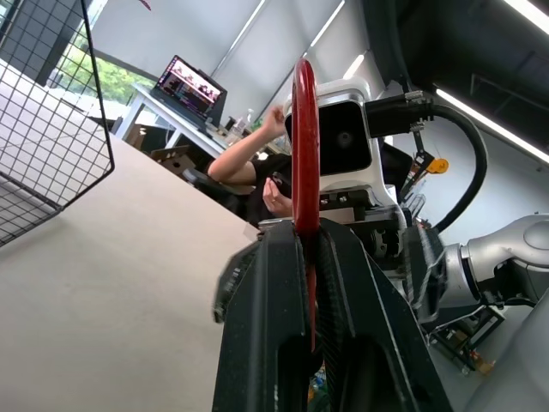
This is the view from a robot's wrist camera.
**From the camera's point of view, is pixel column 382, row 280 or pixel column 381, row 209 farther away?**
Pixel column 381, row 209.

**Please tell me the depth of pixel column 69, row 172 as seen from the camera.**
39.7 cm.

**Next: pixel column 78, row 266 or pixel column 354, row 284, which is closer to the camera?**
Pixel column 354, row 284.

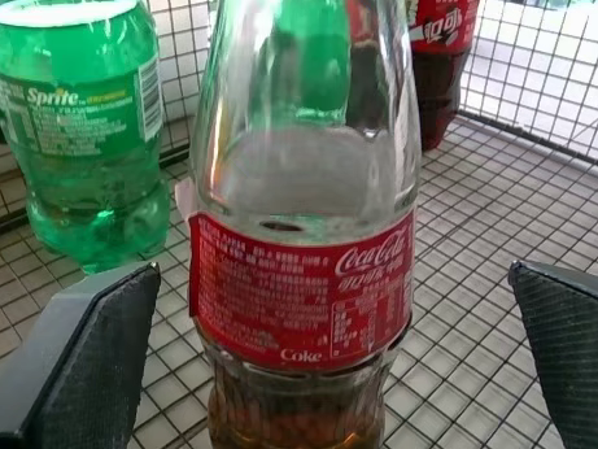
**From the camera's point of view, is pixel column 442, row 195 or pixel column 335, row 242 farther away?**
Pixel column 442, row 195.

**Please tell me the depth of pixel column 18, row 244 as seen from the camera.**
24.8 cm.

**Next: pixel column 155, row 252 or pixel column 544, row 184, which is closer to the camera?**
Pixel column 155, row 252.

